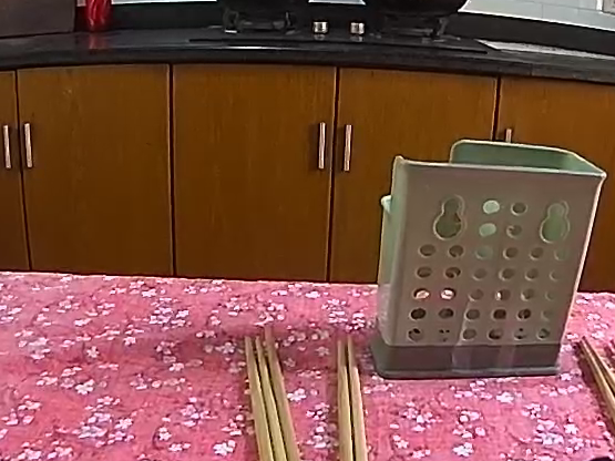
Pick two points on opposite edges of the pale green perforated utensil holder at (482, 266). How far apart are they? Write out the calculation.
Real size: about 16.1 cm
Edge pixels: (481, 376), (497, 142)
Apparent size = sqrt((497 - 481)^2 + (376 - 142)^2) = 235 px
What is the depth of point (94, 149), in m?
1.59
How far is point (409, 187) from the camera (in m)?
0.39
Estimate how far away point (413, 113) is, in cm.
155.8
